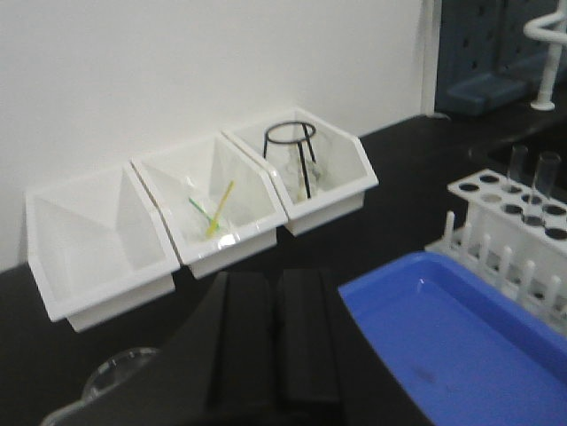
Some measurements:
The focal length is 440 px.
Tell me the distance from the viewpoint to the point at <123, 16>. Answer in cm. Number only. 61.2
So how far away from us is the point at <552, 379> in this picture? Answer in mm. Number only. 415
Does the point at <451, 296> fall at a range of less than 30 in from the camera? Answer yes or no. yes
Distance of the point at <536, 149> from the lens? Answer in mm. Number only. 849
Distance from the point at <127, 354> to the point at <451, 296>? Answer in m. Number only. 0.364
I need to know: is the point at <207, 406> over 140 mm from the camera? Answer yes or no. no
